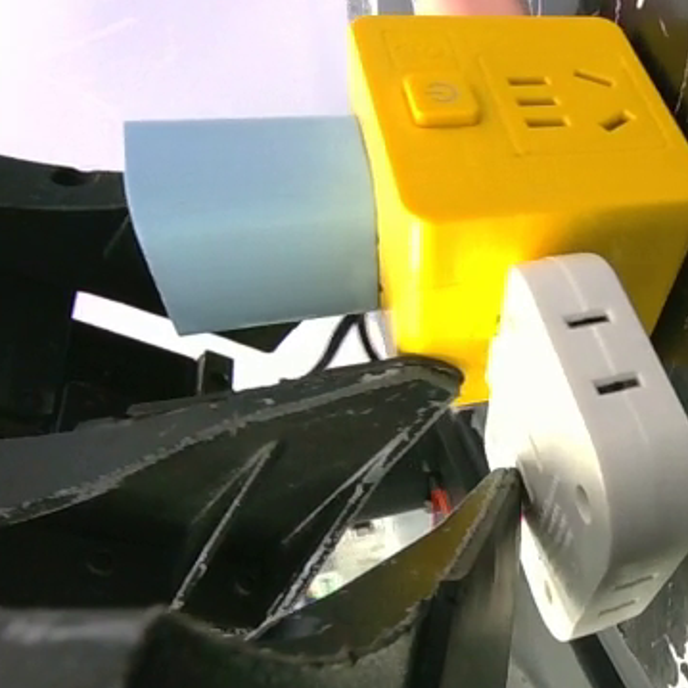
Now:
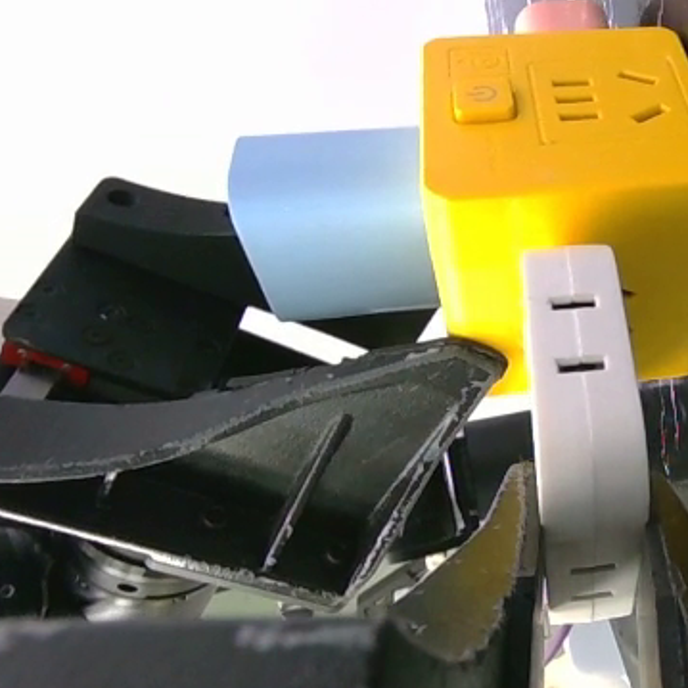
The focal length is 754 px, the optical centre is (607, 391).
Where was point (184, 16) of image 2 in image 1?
out of view
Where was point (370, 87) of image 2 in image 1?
[202, 36]
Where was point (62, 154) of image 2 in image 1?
out of view
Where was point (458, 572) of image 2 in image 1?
on the gripper
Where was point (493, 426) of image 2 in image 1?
hidden
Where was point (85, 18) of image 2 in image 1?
out of view
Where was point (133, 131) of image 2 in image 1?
out of view
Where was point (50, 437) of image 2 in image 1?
out of view
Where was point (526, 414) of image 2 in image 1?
hidden
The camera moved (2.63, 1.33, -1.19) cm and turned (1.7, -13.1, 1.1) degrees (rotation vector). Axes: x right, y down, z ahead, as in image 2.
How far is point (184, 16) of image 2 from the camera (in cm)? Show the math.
Same point in image 1: out of view, so can't triangulate
Depth by eye ≈ 56.2 cm
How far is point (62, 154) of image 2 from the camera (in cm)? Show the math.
Same point in image 1: out of view, so can't triangulate
Depth by eye ≈ 58.9 cm
